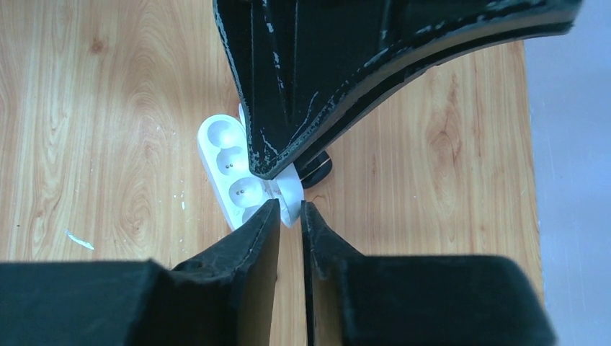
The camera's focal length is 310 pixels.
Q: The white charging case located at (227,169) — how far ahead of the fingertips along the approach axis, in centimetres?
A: about 1.4 centimetres
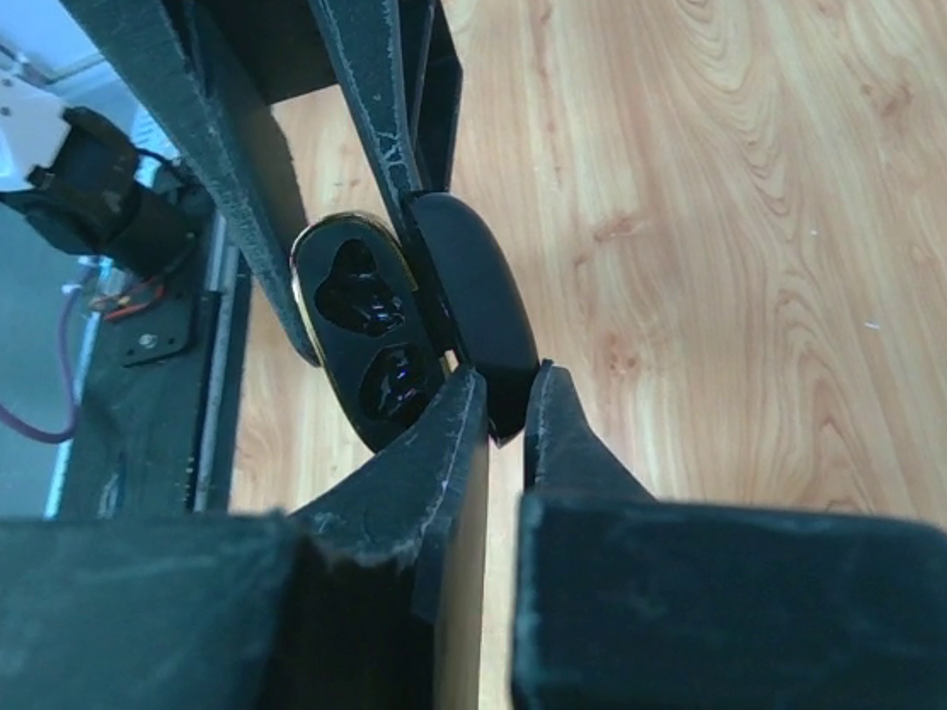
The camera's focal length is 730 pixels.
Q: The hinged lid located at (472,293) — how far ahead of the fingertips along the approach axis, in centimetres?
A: about 0.7 centimetres
